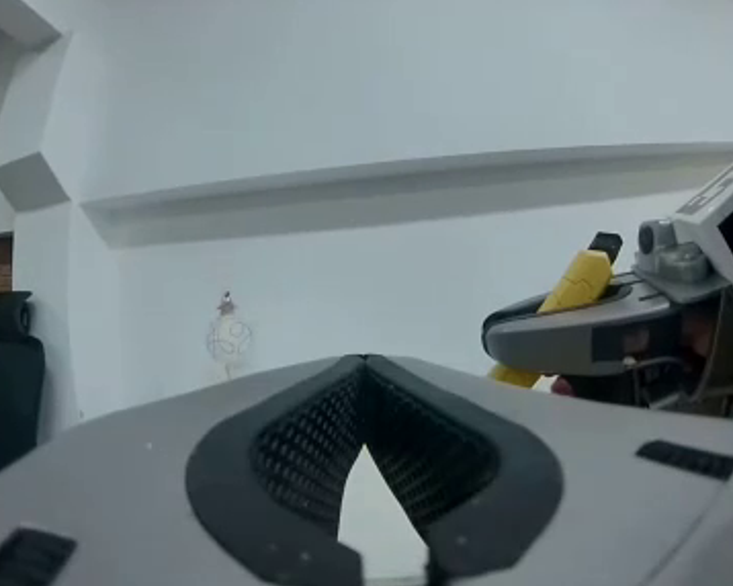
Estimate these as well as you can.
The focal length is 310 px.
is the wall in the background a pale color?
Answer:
yes, it's whitish
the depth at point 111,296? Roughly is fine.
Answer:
985 millimeters
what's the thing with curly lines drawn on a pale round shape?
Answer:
it looks like a round doodle or decoration on the white wall.
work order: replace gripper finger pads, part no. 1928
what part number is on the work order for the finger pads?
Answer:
the part number is 1928.
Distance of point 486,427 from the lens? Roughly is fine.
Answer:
72 millimeters
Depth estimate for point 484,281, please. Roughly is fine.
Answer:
911 millimeters
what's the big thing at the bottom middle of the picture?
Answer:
a gripper with dark fingertips
